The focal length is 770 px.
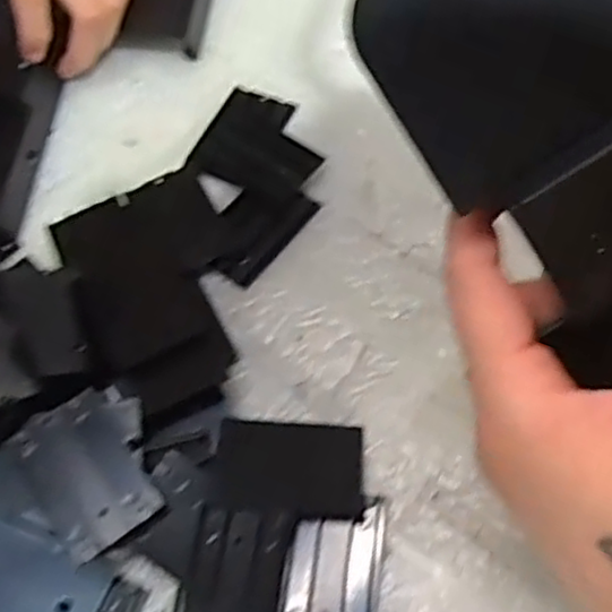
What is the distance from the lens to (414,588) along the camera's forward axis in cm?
28.0

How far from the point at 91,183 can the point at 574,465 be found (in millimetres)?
281

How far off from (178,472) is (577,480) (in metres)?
0.169

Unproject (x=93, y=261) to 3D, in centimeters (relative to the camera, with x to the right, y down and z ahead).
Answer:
(-9.3, -2.0, 35.4)

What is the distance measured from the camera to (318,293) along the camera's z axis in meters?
0.340

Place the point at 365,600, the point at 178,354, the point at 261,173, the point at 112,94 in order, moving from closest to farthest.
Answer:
1. the point at 365,600
2. the point at 178,354
3. the point at 261,173
4. the point at 112,94

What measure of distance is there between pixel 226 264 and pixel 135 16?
154 millimetres

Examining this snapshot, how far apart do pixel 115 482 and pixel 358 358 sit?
0.345ft

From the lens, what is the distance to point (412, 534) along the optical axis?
289 mm

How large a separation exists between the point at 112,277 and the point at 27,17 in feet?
0.430

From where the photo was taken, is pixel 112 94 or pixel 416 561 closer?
pixel 416 561

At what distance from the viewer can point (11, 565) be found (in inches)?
11.24

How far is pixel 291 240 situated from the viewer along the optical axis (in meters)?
0.353

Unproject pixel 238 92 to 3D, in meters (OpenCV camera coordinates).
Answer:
(-0.034, -0.109, 0.397)

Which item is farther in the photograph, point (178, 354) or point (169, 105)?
point (169, 105)

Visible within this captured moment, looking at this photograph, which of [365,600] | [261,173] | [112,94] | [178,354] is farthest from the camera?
[112,94]

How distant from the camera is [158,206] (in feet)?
1.208

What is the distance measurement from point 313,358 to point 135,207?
0.114m

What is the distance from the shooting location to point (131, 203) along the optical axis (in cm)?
37.0

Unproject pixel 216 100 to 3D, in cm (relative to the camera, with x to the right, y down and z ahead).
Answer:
(-4.4, -10.4, 39.5)

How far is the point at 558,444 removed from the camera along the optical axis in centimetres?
17.2

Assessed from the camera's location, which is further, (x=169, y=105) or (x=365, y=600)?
(x=169, y=105)

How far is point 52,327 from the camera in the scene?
33.1cm
